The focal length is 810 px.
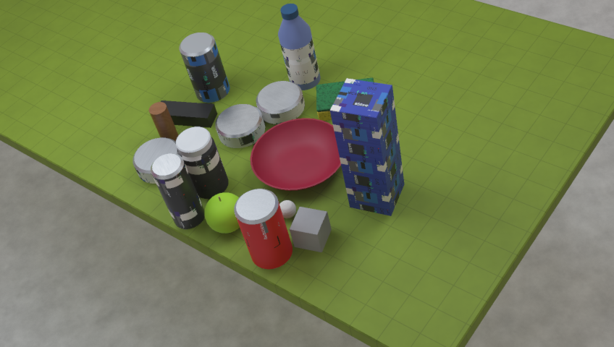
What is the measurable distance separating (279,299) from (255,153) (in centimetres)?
81.8

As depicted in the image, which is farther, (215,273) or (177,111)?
(215,273)

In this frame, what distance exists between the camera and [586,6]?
105.06 inches

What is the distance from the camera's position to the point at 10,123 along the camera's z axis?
157.7 cm

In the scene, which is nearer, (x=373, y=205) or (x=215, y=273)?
(x=373, y=205)

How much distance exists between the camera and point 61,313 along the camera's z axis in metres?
2.195

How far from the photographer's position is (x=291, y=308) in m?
2.082

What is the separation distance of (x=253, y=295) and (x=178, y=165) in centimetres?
95.8

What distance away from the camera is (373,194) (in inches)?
48.92

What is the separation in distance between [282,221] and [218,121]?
31.5 cm

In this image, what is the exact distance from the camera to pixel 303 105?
4.771ft

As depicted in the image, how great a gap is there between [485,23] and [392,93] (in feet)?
1.559

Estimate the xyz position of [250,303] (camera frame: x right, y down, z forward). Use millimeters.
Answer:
(-147, 342, 2112)

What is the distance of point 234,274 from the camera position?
7.166 feet

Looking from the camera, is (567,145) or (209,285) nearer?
(567,145)

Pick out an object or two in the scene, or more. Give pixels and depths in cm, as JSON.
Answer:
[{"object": "block", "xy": [192, 113], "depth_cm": 147.0}, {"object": "jar", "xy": [202, 162], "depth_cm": 128.6}]

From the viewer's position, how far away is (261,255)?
47.60 inches

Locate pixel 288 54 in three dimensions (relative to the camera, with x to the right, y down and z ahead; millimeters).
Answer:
(-33, -213, 1440)
